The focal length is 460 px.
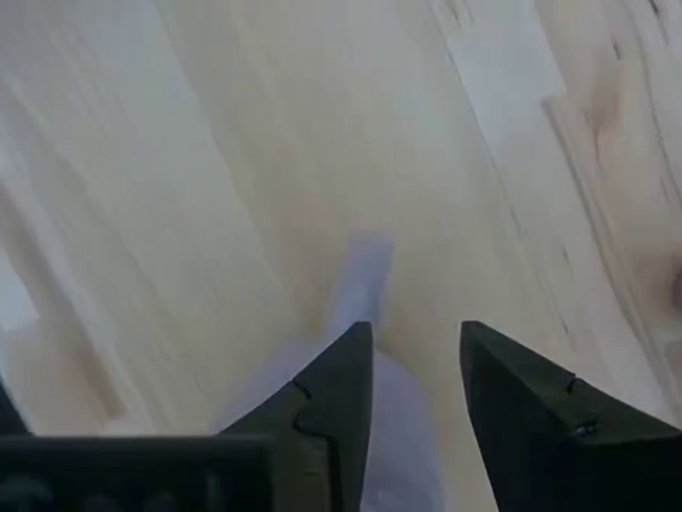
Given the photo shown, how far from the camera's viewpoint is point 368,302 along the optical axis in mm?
207

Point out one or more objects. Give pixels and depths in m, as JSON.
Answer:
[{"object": "mug", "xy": [370, 290], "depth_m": 0.206}]

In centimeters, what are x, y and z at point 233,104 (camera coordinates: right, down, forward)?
(-4.5, -6.5, 20.0)

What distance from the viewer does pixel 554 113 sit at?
0.333 meters

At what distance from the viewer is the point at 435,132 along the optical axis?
0.643 ft

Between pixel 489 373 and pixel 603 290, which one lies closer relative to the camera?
pixel 489 373

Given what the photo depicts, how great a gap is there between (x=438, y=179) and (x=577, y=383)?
0.139 metres

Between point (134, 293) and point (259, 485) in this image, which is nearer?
point (259, 485)

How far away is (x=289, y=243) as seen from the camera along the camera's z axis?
0.206 metres

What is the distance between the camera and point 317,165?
0.201 metres

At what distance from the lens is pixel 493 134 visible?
0.338 m

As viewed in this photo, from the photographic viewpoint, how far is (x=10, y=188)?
0.365m

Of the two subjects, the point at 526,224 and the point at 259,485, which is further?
the point at 526,224

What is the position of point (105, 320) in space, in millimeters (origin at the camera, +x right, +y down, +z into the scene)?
(-106, 29, 216)

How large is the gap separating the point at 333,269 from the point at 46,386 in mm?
308

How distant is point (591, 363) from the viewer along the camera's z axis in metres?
0.352

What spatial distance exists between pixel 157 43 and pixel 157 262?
0.093m

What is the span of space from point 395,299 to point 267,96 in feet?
0.341
